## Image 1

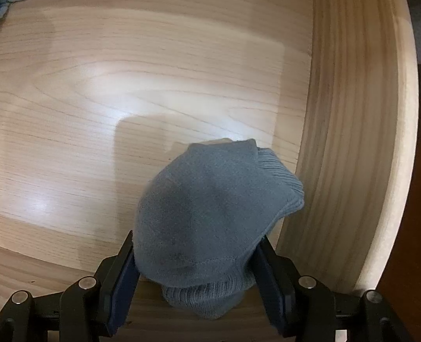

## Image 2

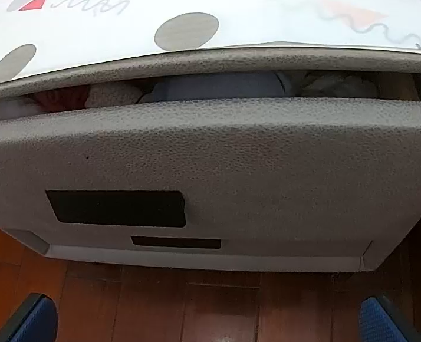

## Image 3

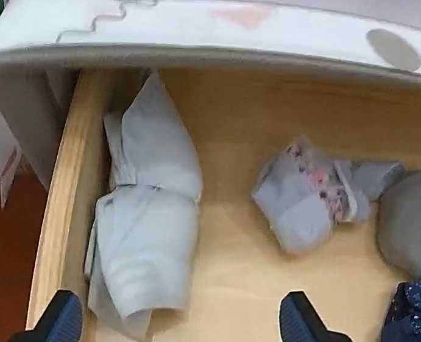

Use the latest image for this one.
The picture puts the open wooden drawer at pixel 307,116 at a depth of 0.328 m.
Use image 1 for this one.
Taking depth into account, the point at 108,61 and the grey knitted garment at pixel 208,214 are 0.104 m apart.
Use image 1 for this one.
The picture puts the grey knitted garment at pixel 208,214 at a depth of 0.096 m.
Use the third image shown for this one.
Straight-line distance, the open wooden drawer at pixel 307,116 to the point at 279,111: 0.027 m.
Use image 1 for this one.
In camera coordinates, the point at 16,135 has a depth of 0.113 m.
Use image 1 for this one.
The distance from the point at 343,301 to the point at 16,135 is 0.194 m.
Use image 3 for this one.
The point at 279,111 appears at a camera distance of 0.326 m.
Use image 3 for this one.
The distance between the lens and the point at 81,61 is 0.155 m.
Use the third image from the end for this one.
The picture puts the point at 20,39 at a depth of 0.102 m.
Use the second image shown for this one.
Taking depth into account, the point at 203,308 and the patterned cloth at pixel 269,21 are 0.478 m apart.
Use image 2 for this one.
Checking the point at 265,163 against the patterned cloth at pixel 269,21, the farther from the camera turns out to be the point at 265,163.
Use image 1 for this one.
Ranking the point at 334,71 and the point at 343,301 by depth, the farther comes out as the point at 334,71.
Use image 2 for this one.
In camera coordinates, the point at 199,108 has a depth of 0.175 m.
